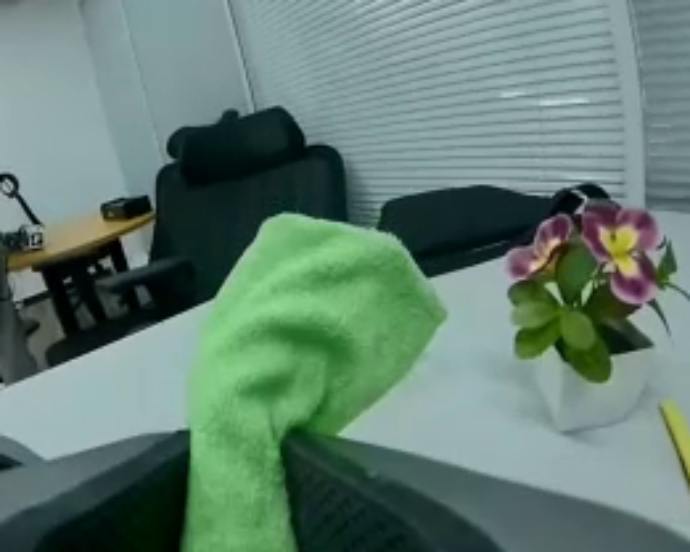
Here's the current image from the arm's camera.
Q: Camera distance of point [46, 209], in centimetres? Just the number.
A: 257.3
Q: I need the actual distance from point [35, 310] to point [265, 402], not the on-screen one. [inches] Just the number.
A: 139.8
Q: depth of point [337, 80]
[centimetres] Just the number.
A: 99.5
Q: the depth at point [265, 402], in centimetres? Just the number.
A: 10.4
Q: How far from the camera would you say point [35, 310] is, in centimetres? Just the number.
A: 263.5
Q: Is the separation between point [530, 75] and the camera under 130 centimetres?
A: yes
